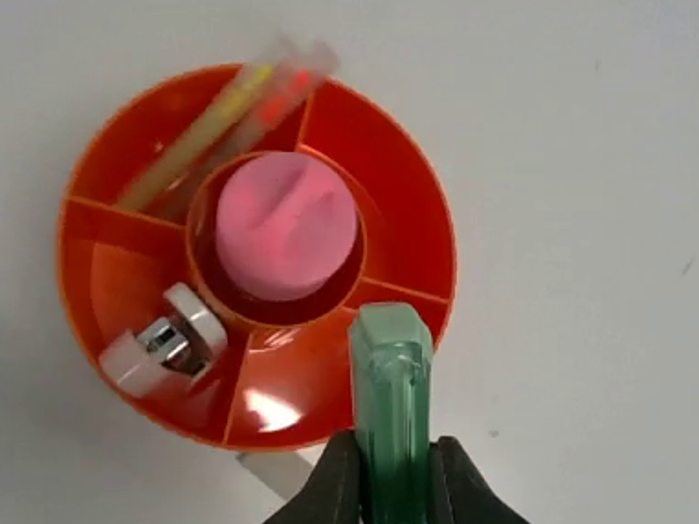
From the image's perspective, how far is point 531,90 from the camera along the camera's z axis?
1.412ft

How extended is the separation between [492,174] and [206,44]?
0.549 feet

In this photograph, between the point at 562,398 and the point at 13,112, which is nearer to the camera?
the point at 13,112

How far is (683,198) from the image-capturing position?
0.44 m

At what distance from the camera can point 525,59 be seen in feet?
1.42

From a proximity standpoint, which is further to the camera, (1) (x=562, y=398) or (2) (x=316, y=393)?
(1) (x=562, y=398)

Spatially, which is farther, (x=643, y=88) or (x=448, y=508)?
(x=643, y=88)

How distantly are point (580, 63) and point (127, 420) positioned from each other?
0.33 m

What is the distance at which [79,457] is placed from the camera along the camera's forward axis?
334mm

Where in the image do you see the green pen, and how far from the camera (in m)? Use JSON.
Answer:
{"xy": [393, 493], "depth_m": 0.129}

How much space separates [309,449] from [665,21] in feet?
1.15

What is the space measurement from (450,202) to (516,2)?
133 millimetres

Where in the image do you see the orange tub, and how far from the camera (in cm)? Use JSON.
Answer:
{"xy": [122, 163], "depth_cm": 28.7}

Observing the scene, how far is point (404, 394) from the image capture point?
0.407ft

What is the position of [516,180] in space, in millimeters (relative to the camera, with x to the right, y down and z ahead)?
(97, -47, 417)

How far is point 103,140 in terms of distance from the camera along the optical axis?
27.2cm

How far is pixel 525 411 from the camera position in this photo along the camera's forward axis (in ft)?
1.28

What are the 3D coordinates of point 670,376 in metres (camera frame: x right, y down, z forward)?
(0.195, 0.069, 0.419)

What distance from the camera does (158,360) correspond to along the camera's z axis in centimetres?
26.7
